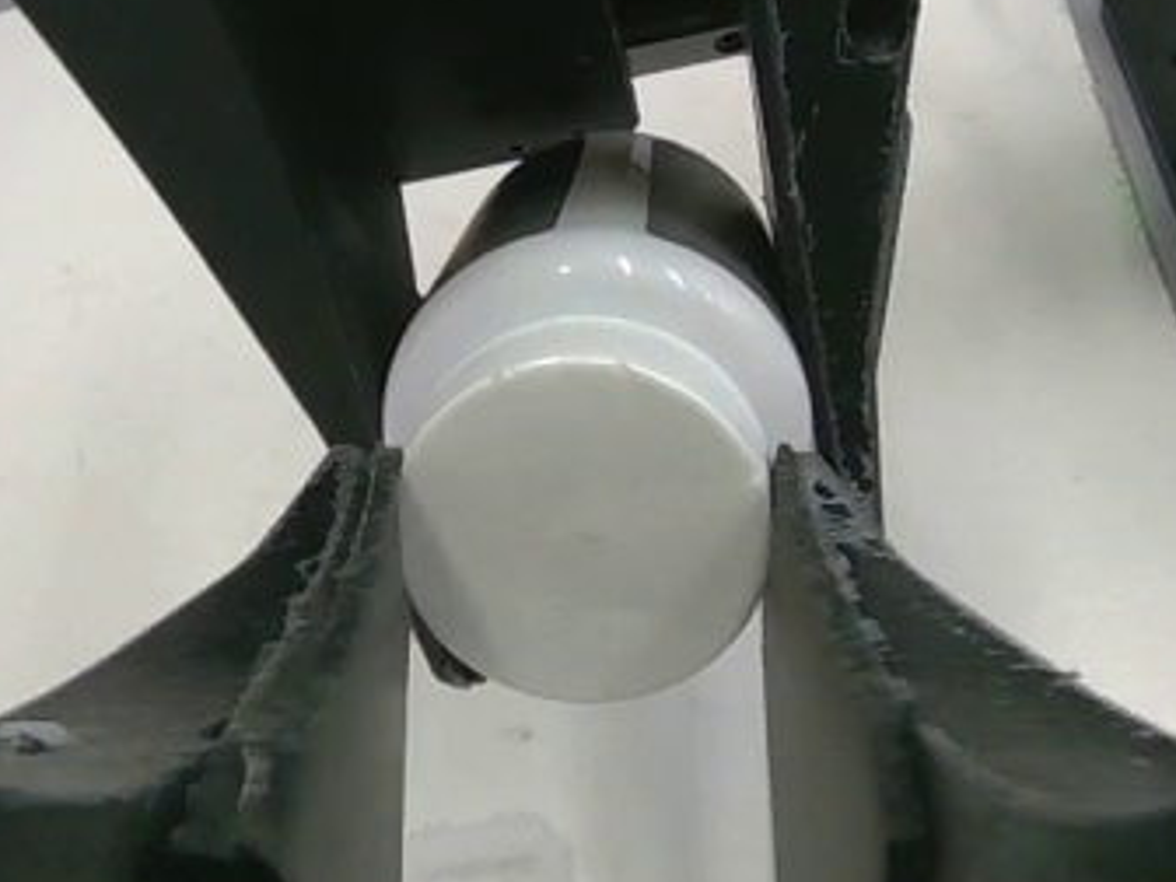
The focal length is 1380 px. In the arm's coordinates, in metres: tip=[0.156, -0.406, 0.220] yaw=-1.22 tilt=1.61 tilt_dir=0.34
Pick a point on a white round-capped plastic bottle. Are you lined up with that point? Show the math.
White round-capped plastic bottle: at (593, 379)
Going straight down, the gripper lands at: (600, 488)
Gap right in the image: about 0.006 m
Gap up in the image: about -0.002 m
Image right, in the arm's axes = (cos(yaw), sin(yaw)) = (cos(-1.22), sin(-1.22)) = (0.344, -0.939)
Image up, in the arm's axes = (-sin(yaw), cos(yaw)) = (0.939, 0.344)
Move = gap right * image right + gap up * image up = 0.006 * (0.344, -0.939) + (-0.002) * (0.939, 0.344) = (0.000, -0.006) m
Target = tip + move = (0.156, -0.406) + (0.000, -0.006) = (0.156, -0.412) m
Distance to move = sqrt(0.000^2 + (-0.006)^2) = 0.006 m
Lined up (within 0.02 m)? 0.006 < 0.02, so yes
